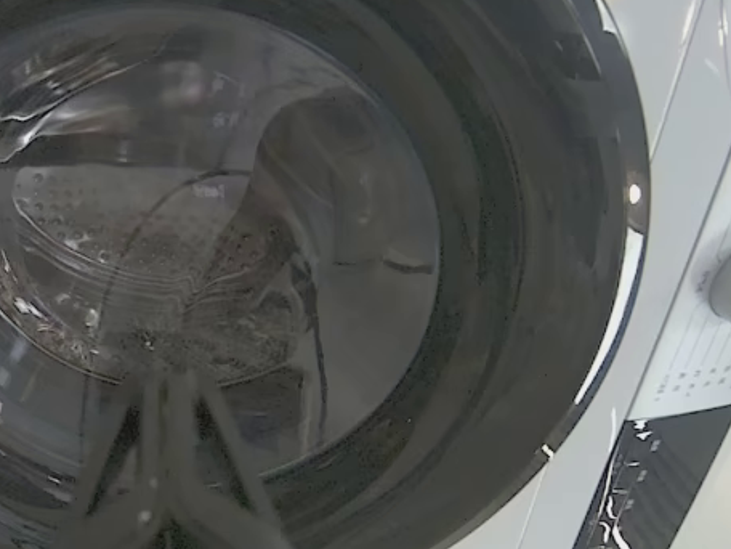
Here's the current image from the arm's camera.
Question: how far is the spot at pixel 597,270 from the round door at pixel 162,169 in real life
I need it in meters.
Answer: Around 0.234 metres, point to point.

Question: Tell me how far into the scene the spot at pixel 311,387 sits, measured from the camera. I need it in meters.
Answer: Its depth is about 0.493 metres.

Question: What's the distance from my viewpoint to the spot at pixel 446,543 (meters)?
Answer: 0.498 metres, roughly.

